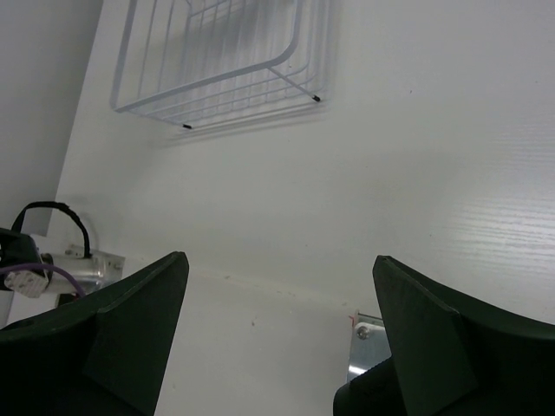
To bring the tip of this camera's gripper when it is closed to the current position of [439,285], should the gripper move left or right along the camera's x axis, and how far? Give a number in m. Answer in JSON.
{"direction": "right", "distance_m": 0.050}

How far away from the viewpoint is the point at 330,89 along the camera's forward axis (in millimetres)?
408

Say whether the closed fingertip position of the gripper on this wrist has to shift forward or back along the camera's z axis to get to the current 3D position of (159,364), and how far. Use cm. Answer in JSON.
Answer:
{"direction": "back", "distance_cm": 3.2}

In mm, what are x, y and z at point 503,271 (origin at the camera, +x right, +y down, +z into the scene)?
(181, 49, 279)

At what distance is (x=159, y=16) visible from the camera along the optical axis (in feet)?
2.200

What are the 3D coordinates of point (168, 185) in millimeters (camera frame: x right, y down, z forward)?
(-184, -44, 546)

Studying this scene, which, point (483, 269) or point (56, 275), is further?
point (56, 275)

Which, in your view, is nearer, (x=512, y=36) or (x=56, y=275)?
(x=512, y=36)

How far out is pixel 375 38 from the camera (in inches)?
15.32

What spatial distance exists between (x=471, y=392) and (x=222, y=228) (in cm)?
40.8

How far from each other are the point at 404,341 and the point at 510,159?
254 mm

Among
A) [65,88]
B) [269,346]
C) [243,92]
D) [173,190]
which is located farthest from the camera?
[65,88]

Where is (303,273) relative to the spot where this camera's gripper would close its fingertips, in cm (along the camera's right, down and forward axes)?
(2.4, 4.7, 23.2)

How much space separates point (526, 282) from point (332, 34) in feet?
1.136

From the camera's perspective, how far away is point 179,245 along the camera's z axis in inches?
19.78

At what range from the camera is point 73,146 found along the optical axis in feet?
2.505

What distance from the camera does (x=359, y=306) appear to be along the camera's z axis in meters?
0.338

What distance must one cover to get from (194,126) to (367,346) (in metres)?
0.408

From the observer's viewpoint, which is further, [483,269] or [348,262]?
[348,262]

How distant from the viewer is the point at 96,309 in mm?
83

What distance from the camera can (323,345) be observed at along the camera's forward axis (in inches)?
13.68

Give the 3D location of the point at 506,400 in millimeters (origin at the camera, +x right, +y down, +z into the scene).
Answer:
(42, 36, 64)

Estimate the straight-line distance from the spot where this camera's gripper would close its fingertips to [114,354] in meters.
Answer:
0.076

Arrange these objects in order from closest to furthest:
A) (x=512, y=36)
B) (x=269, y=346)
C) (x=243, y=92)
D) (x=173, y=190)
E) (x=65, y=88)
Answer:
1. (x=512, y=36)
2. (x=269, y=346)
3. (x=243, y=92)
4. (x=173, y=190)
5. (x=65, y=88)

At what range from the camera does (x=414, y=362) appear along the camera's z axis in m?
0.103

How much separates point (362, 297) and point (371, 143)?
0.532ft

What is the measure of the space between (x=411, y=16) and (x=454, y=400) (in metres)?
0.400
